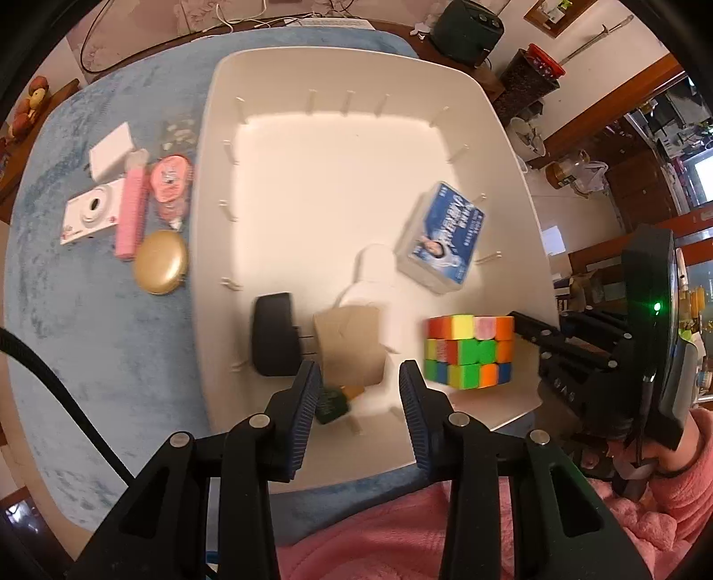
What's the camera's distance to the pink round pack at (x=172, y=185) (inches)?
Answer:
7.2 in
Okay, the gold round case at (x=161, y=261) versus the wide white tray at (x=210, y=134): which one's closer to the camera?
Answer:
the wide white tray
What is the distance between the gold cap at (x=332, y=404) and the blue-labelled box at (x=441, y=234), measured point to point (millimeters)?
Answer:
156 mm
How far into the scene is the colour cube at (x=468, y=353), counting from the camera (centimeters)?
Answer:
18.4 cm
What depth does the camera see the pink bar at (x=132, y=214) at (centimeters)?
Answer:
16.6 cm
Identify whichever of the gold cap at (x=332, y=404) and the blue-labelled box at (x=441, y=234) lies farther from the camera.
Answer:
the blue-labelled box
